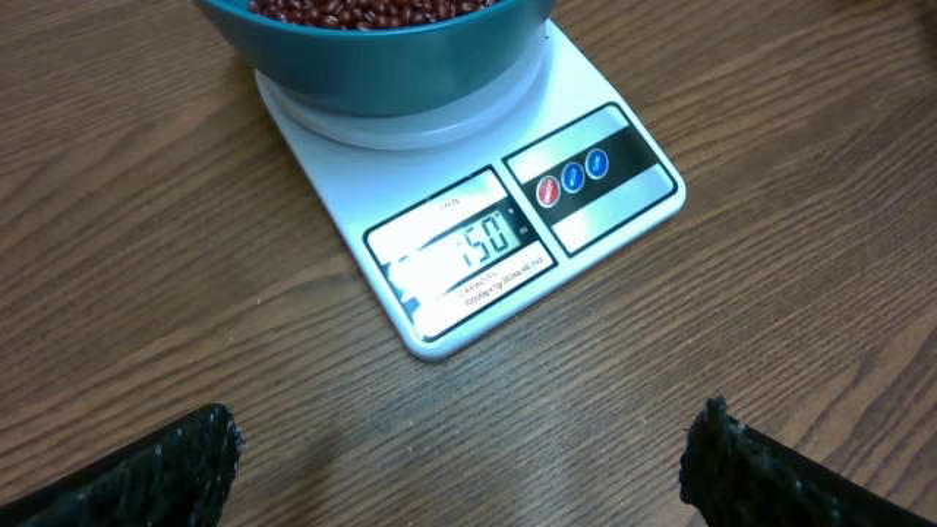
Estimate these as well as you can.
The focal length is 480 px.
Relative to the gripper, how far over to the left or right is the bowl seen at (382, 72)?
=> 2.9cm to the left
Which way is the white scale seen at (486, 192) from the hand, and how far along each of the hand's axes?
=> 0.8cm to the right, then 0.7cm up, then 13.7cm forward
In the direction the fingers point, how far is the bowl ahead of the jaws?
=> 10.0cm
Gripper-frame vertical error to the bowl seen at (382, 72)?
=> 6.0cm up
